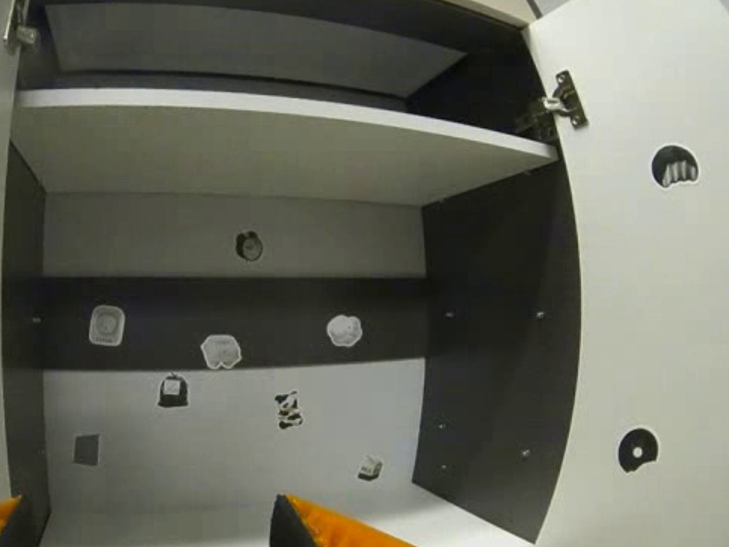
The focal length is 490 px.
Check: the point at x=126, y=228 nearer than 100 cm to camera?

yes

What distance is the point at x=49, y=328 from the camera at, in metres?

0.454

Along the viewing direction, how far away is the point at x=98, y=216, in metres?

0.487

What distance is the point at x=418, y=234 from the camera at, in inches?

26.1

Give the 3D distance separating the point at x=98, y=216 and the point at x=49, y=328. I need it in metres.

0.162

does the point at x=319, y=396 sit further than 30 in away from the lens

no

